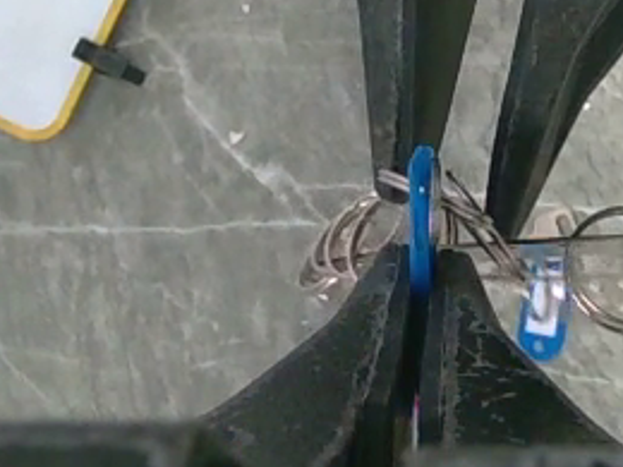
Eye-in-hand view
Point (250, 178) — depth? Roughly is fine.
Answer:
approx. 53 centimeters
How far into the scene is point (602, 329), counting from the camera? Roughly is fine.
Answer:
approx. 41 centimeters
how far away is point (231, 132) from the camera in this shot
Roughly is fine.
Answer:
approx. 54 centimeters
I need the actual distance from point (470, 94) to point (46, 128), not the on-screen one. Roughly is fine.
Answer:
approx. 26 centimeters
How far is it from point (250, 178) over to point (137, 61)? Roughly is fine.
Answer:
approx. 12 centimeters
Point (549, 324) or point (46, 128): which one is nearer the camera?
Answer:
point (549, 324)
